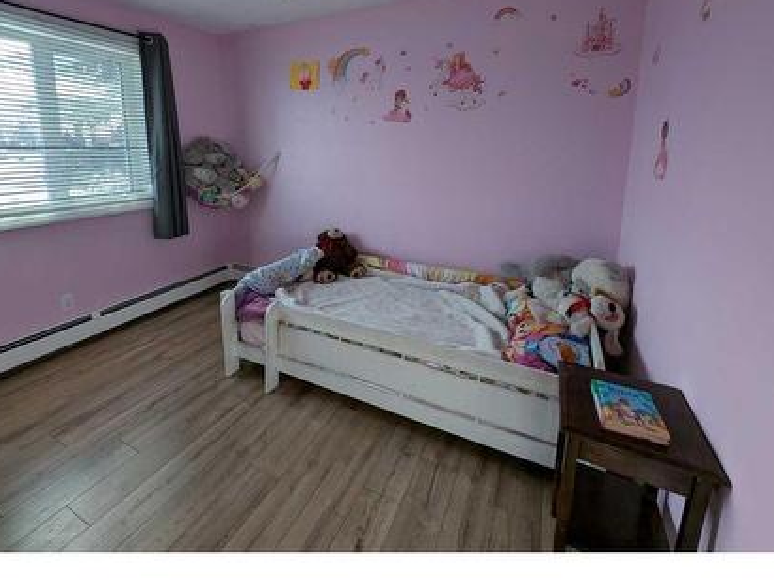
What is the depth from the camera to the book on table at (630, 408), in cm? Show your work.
Edges: (591, 380), (669, 444)
Physical size parallel to the image plane: about 26.2 cm
Apparent size = sqrt((669 - 591)^2 + (444 - 380)^2) = 101 px
Focal length: about 390 px
Distance from the camera = focal length * physical size / apparent size = 390 * 26.2 / 101 = 101.2 cm
